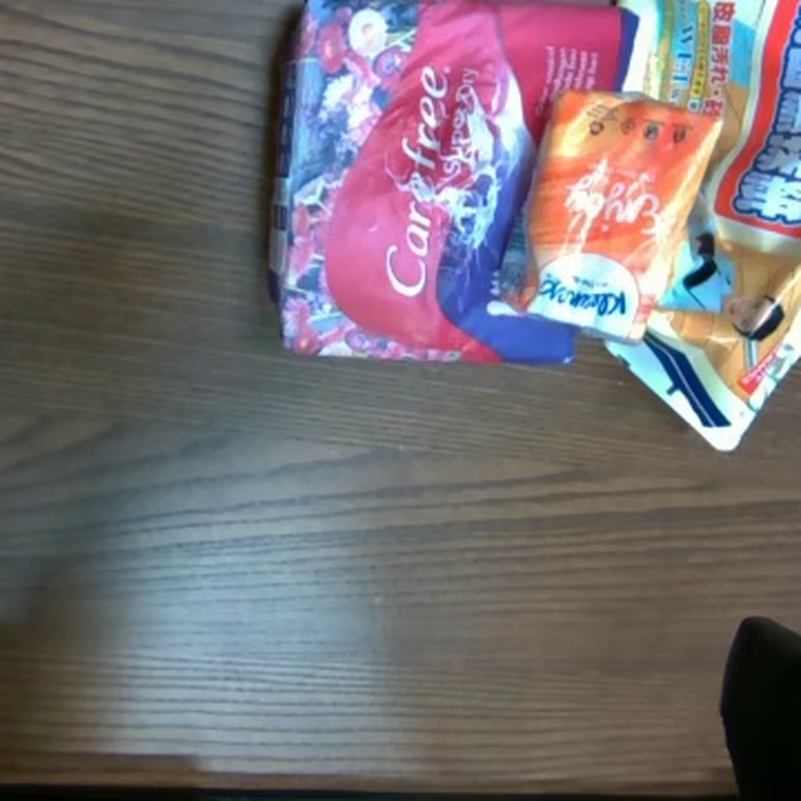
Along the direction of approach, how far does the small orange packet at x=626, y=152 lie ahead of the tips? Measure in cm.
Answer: 17.1 cm
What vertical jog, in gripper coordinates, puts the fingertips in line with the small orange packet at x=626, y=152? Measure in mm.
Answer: up: 43 mm
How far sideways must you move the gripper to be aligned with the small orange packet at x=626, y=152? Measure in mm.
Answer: right: 93 mm
